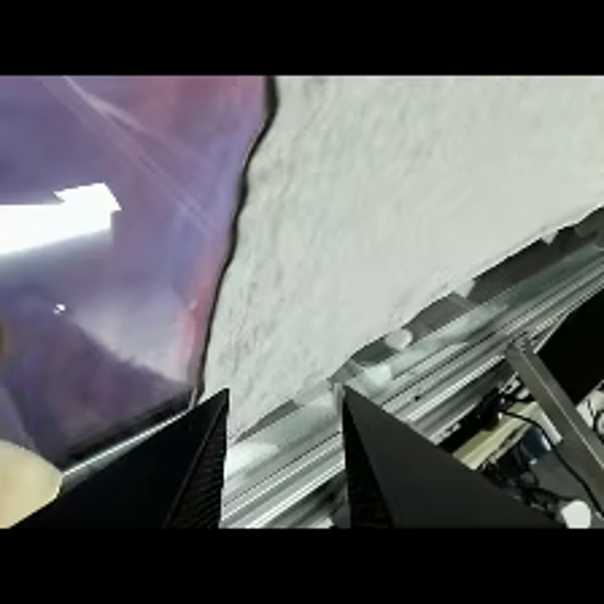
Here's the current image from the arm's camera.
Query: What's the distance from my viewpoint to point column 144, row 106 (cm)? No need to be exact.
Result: 19 centimetres
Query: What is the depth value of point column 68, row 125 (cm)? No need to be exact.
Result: 18 centimetres
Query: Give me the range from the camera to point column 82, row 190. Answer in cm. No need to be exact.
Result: 19 centimetres
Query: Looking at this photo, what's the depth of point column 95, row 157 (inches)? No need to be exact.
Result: 7 inches
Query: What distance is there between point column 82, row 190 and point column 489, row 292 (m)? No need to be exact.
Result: 0.38 metres
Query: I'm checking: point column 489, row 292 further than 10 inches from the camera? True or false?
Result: true
